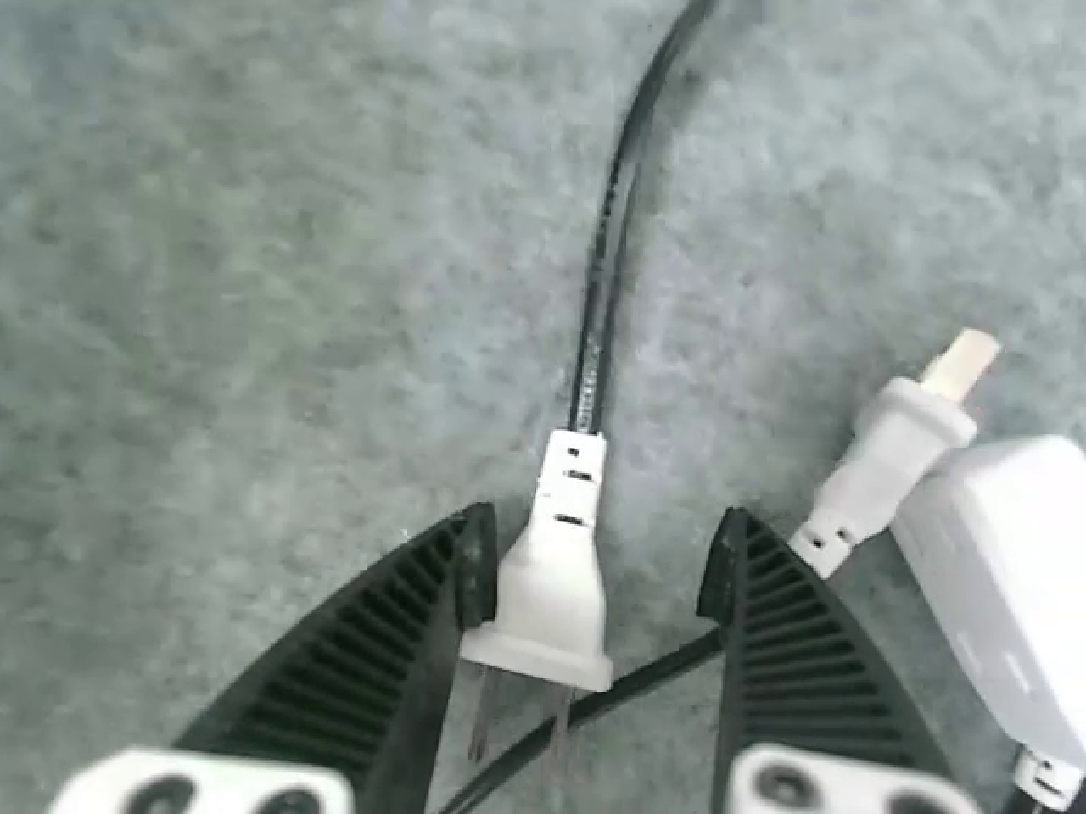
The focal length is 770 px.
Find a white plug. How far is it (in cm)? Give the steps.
Pixel: (545, 635)
Edge pixels: (532, 675), (594, 435)
Size in pixels = sqrt((594 - 532)**2 + (675 - 435)**2) = 248 px
True size ~ 4.2 cm
Depth = focal length * true size / size in pixels = 770 * 4.2 / 248 = 13.0 cm
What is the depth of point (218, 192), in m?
0.128
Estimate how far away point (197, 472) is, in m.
0.130
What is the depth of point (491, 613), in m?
0.128
